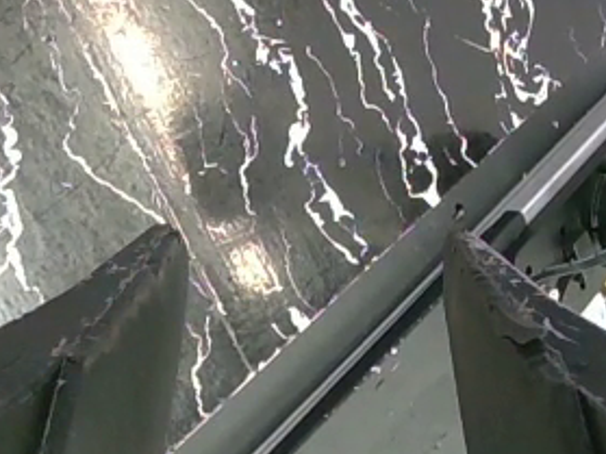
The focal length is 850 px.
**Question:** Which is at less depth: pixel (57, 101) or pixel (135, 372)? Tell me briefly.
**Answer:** Going with pixel (135, 372).

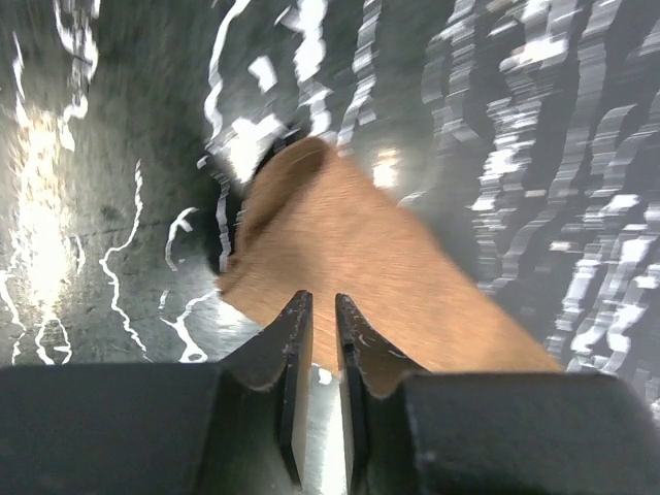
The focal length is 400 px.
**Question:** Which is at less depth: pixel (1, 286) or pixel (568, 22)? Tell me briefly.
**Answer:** Going with pixel (1, 286).

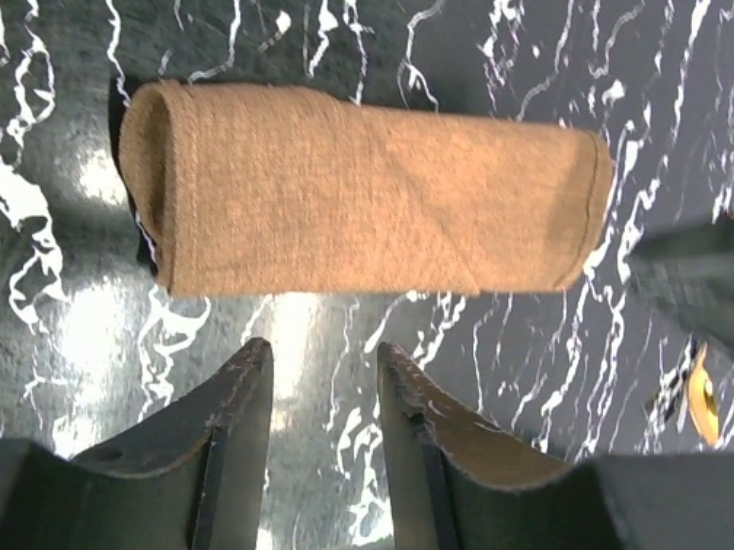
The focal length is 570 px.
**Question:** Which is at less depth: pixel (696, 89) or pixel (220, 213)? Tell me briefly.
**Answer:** Going with pixel (220, 213).

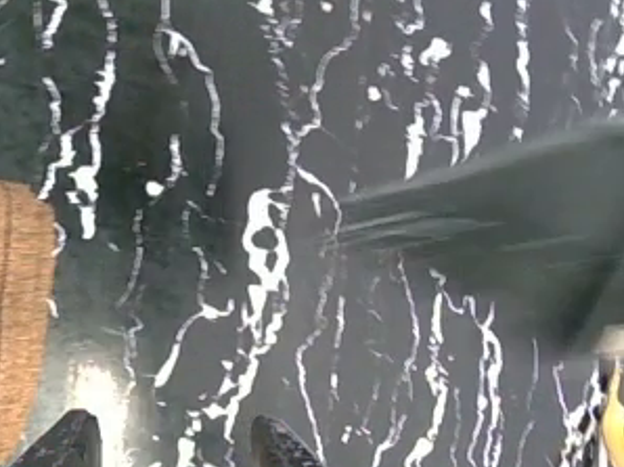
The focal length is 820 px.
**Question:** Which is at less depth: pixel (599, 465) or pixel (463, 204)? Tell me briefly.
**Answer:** Going with pixel (463, 204).

